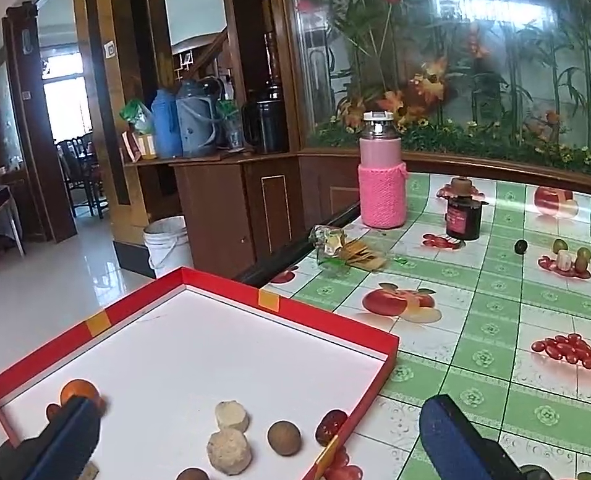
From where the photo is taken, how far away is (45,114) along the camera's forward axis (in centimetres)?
295.9

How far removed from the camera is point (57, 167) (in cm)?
319.2

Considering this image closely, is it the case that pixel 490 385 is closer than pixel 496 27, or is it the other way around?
pixel 490 385

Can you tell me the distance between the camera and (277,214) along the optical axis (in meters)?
1.69

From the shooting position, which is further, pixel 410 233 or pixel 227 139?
pixel 227 139

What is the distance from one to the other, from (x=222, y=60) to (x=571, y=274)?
199.3 centimetres

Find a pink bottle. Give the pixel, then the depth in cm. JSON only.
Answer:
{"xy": [381, 181], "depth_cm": 58.2}

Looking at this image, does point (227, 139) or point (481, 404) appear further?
point (227, 139)

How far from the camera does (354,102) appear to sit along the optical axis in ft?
4.88

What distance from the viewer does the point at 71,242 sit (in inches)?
123.68

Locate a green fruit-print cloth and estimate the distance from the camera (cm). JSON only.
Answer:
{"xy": [510, 409], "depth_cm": 24.1}

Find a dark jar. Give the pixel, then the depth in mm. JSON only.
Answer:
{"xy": [463, 209], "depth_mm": 541}

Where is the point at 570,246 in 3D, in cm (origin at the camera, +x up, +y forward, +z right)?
(0.7, 51.1, 45.7)

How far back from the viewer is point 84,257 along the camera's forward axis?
2.75 metres

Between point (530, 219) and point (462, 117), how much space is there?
86.9cm

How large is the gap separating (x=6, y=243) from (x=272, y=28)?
352.0 cm

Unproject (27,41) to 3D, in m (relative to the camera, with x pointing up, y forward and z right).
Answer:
(2.027, 2.591, -2.436)

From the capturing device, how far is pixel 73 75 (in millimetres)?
4335

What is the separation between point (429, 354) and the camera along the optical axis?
1.037 ft

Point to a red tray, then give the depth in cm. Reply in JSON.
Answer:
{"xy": [312, 311], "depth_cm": 34.1}

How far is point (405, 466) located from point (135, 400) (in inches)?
8.34
